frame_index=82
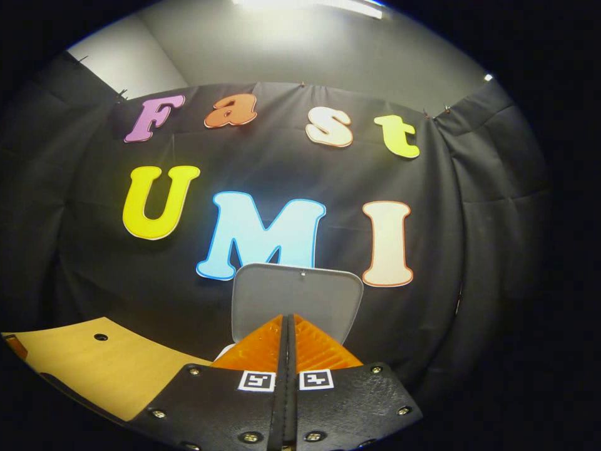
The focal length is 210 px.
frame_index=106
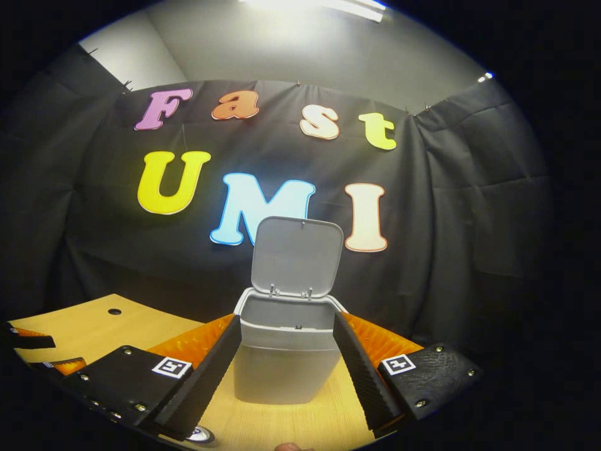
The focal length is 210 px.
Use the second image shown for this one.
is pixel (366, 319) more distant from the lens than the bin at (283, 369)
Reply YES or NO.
YES
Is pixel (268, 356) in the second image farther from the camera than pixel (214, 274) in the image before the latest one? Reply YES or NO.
NO
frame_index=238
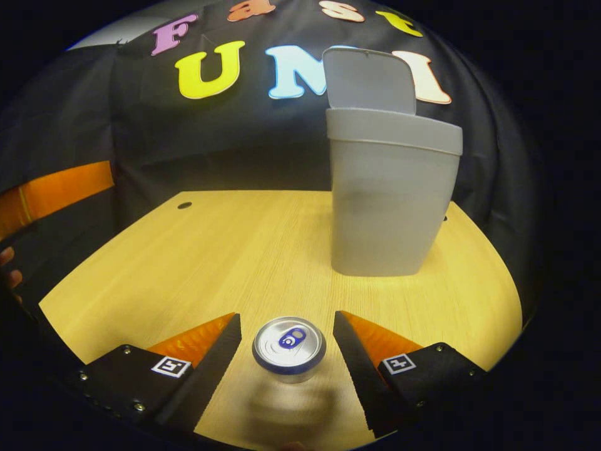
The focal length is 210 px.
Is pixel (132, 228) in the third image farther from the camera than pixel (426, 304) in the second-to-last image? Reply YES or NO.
NO
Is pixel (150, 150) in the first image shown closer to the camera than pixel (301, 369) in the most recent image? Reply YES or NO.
NO
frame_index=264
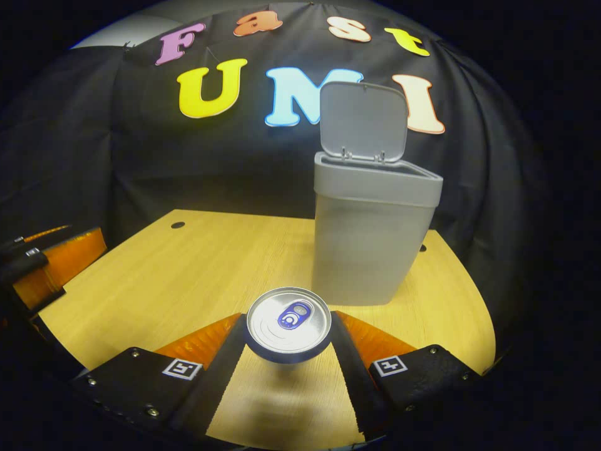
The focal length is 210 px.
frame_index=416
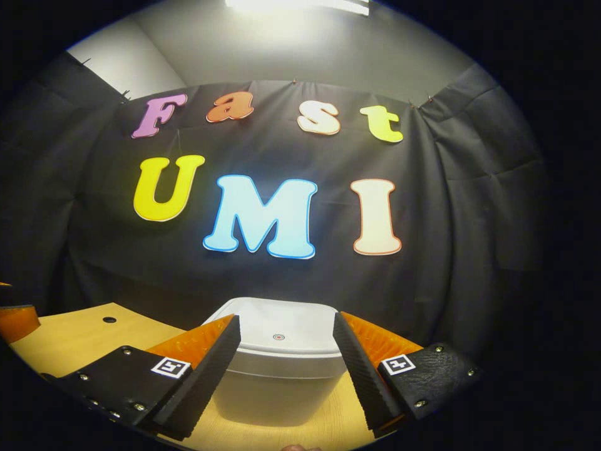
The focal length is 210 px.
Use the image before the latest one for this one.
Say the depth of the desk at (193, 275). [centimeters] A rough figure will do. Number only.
40
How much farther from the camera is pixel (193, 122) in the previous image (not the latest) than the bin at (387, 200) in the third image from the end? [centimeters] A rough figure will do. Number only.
33
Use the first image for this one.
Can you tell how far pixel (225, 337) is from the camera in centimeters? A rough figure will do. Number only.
46
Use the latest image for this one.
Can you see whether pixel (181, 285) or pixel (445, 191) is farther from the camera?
pixel (445, 191)
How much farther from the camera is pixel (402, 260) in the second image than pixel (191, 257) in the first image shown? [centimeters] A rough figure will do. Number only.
23
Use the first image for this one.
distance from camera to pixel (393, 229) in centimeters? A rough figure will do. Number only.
57
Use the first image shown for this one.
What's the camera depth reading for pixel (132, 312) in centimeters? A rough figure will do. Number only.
44
